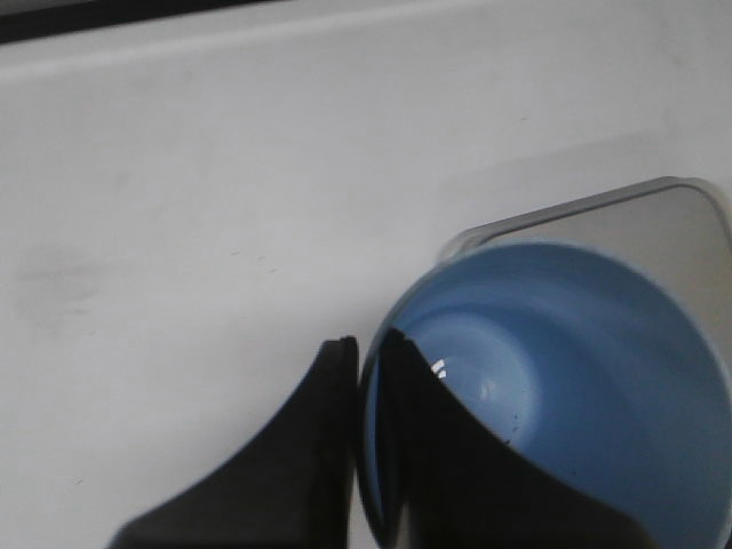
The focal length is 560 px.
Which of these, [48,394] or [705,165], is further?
[705,165]

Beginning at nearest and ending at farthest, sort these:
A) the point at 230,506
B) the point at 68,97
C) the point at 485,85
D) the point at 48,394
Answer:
the point at 230,506
the point at 48,394
the point at 68,97
the point at 485,85

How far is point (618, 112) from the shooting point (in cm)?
32.6

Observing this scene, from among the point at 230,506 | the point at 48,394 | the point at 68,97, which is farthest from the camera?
the point at 68,97

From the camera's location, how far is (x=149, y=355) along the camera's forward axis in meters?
0.272

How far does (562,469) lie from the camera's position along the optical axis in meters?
0.174

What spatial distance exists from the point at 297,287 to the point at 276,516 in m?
0.227

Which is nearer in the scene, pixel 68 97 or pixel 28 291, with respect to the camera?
pixel 28 291

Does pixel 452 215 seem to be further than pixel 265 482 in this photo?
Yes

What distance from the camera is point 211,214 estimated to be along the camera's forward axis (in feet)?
0.946

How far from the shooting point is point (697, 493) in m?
0.150

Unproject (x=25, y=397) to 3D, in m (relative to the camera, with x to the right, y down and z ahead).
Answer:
(-0.158, 0.069, 0.262)

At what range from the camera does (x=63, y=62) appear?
0.295 meters

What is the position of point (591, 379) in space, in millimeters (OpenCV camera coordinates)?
(70, 41, 177)

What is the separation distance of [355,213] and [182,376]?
0.387 ft

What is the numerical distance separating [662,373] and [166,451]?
213 mm

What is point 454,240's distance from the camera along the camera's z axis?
29.8 cm

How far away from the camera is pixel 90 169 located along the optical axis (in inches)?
11.26

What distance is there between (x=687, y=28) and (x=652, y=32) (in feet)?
0.079

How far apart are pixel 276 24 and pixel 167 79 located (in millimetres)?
67

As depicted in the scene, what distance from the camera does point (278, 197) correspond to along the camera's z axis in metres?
0.294

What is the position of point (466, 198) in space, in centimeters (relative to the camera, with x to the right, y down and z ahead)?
(5.4, -2.8, 30.5)

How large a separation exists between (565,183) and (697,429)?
0.586ft
